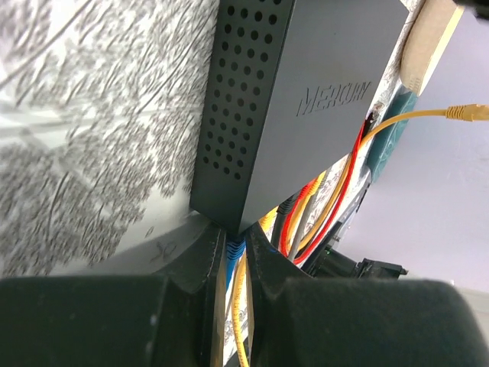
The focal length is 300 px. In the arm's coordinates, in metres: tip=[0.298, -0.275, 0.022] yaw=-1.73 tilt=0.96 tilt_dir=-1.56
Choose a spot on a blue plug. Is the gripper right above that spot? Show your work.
Blue plug: pixel (234, 251)
Where the gripper would land: (226, 217)
Error right in the image ≈ -0.014 m, ignoring height (the point only appears right of the landing spot because of the viewpoint)
Error up in the image ≈ 0.000 m
Image right, in the arm's axes = (cos(yaw), sin(yaw)) = (cos(-1.73), sin(-1.73)) = (-0.159, -0.987)
Image up, in the arm's axes = (-sin(yaw), cos(yaw)) = (0.987, -0.159)
Move = error right * image right + error up * image up = -0.014 * (-0.159, -0.987) + 0.000 * (0.987, -0.159) = (0.002, 0.014) m
New position = tip + move = (0.298, -0.275) + (0.002, 0.014) = (0.300, -0.261) m
Length of the move = sqrt(0.002^2 + 0.014^2) = 0.014 m
Lined up (within 0.02 m)? 0.014 < 0.02, so yes
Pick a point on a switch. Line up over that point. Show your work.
Switch: pixel (306, 100)
Where the gripper would land: (226, 217)
Error right in the image ≈ 0.027 m
Error up in the image ≈ 0.058 m
Image right, in the arm's axes = (cos(yaw), sin(yaw)) = (cos(-1.73), sin(-1.73)) = (-0.159, -0.987)
Image up, in the arm's axes = (-sin(yaw), cos(yaw)) = (0.987, -0.159)
Move = error right * image right + error up * image up = 0.027 * (-0.159, -0.987) + 0.058 * (0.987, -0.159) = (0.053, -0.036) m
New position = tip + move = (0.298, -0.275) + (0.053, -0.036) = (0.351, -0.311) m
Length of the move = sqrt(0.053^2 + (-0.036)^2) = 0.064 m
Lined up to begin with (within 0.02 m)? 0.064 >= 0.02, so no
